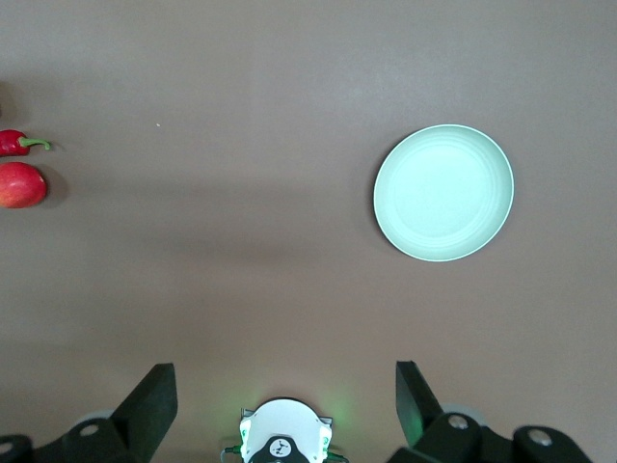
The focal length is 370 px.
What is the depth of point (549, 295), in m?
0.66
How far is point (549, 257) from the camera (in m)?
0.64
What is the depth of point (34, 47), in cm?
59.9
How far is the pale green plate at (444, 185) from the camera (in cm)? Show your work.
True size ≈ 22.4 cm
Edges: (374, 192), (513, 192)
Size in the image = 513 - 374 = 139 px
Depth = focal length * true size / size in the image = 370 * 22.4 / 139 = 59.6 cm
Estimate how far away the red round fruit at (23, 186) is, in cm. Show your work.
True size ≈ 7.2 cm
Edges: (23, 163), (23, 206)
Size in the image = 206 - 163 = 43 px
Depth = focal length * true size / size in the image = 370 * 7.2 / 43 = 62.0 cm
